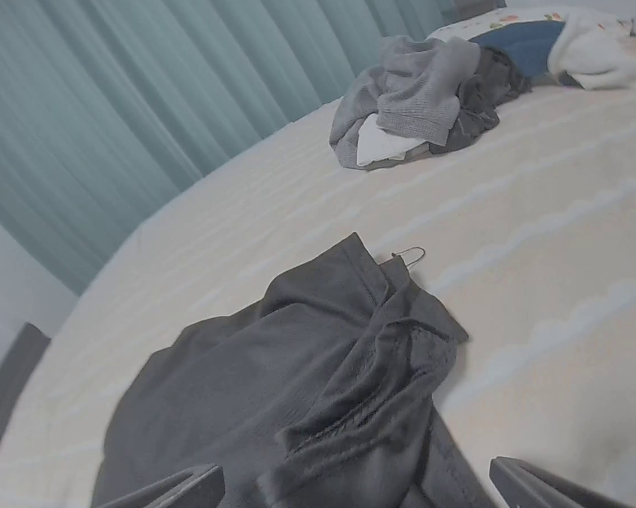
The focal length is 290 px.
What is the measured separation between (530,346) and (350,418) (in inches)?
3.93

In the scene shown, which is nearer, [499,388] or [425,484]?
[425,484]

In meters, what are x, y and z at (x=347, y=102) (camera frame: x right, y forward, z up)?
(0.042, 0.442, 0.236)

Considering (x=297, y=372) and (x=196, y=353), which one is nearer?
(x=297, y=372)

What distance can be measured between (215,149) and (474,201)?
1611 millimetres

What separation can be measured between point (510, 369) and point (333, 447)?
9.5 cm

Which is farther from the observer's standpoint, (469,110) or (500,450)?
(469,110)

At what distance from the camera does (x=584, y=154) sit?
21.1cm

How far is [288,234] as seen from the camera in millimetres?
360

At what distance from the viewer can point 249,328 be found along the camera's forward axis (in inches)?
8.15

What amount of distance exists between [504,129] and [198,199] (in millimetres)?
903

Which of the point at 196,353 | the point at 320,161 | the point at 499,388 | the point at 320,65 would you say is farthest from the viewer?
the point at 320,65

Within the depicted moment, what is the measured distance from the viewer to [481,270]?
0.576 ft

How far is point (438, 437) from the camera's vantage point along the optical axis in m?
0.11

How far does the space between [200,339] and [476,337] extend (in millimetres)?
209

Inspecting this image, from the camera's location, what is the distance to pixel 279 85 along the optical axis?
1.42 metres

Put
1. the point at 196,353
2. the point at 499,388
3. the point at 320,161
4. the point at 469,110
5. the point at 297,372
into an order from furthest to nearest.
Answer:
the point at 320,161, the point at 469,110, the point at 196,353, the point at 297,372, the point at 499,388

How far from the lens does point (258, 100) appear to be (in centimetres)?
145.9

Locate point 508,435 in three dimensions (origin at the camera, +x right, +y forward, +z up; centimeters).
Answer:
(8.3, 9.5, -7.6)

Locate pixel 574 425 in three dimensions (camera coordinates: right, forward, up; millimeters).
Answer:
(110, 82, -68)

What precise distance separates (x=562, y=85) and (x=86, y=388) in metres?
0.91

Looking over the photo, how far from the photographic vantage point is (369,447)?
4.37 inches

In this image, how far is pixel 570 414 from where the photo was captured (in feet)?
0.28
